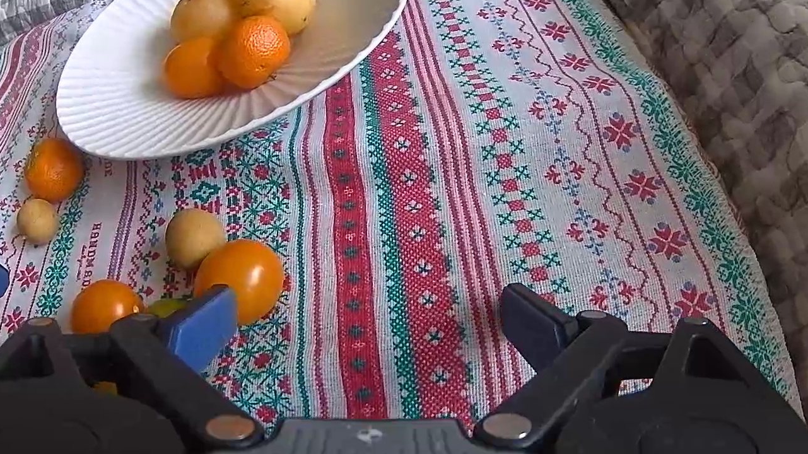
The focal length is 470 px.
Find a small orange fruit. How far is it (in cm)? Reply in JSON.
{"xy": [253, 50], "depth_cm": 21.4}
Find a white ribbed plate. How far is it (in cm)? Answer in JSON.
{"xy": [113, 106], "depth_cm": 23.1}
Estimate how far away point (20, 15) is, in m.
0.352
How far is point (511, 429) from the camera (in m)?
0.056
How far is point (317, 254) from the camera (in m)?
0.188
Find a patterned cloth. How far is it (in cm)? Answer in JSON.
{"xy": [751, 13], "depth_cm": 16.5}
